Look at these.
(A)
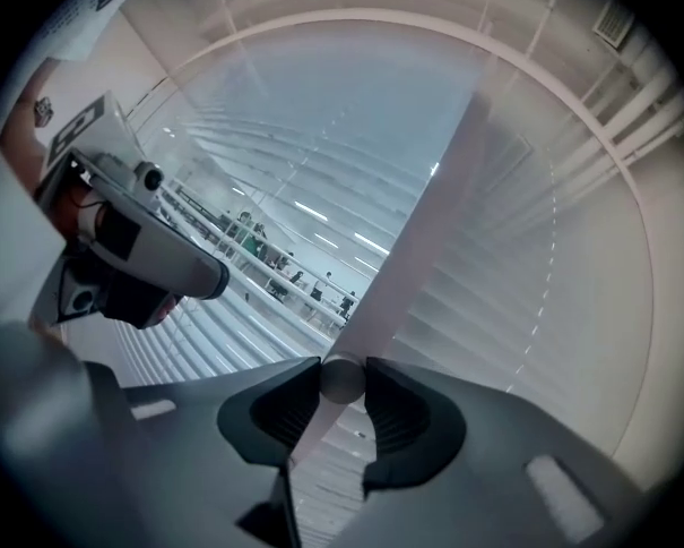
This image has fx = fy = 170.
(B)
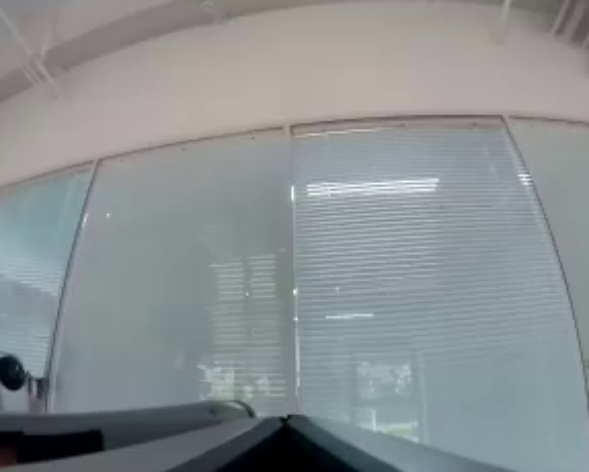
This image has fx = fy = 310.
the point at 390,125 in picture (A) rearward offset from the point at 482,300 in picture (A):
52 mm
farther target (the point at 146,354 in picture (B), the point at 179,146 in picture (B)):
the point at 179,146 in picture (B)
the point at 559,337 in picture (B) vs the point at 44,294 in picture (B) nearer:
the point at 559,337 in picture (B)
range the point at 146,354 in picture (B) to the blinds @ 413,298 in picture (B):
1007 mm
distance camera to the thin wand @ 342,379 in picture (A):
101 mm
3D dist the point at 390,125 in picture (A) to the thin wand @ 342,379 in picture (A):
290 mm
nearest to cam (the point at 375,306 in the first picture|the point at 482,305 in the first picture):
the point at 375,306 in the first picture
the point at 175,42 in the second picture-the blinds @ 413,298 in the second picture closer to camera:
the blinds @ 413,298 in the second picture
